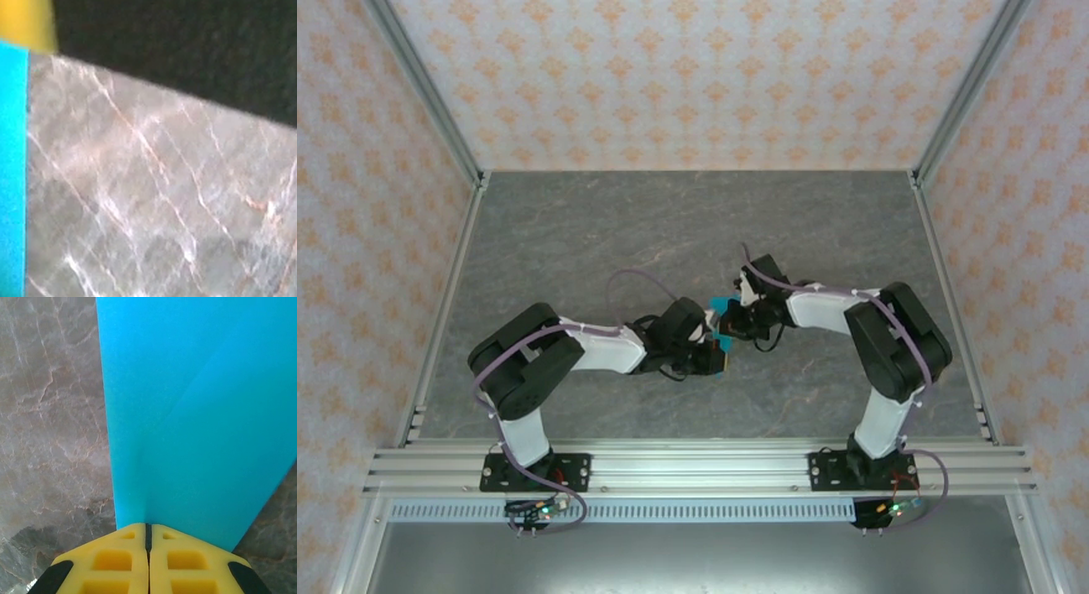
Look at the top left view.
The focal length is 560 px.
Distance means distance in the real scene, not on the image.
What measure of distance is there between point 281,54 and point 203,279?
0.328ft

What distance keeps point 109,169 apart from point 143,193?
12 mm

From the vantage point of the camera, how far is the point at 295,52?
0.040 metres

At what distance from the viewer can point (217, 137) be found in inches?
5.15

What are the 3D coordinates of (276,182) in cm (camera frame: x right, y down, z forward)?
(3.3, 0.9, 15.4)

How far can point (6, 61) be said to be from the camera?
8.1 centimetres

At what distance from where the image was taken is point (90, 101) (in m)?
0.098

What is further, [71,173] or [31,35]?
[71,173]

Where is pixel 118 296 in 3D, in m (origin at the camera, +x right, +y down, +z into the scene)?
(-0.006, 0.029, 0.110)

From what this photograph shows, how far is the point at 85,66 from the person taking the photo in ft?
0.317

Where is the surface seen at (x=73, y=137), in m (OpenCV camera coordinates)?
(-0.013, -0.002, 0.096)

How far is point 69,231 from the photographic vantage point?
0.098 m

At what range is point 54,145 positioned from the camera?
93mm

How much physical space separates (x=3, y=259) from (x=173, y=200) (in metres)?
0.046

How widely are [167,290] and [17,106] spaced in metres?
0.059

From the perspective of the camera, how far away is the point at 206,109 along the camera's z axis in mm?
126

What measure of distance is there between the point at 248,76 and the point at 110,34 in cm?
1.0

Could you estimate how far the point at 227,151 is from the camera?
0.135m

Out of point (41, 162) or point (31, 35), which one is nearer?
point (31, 35)
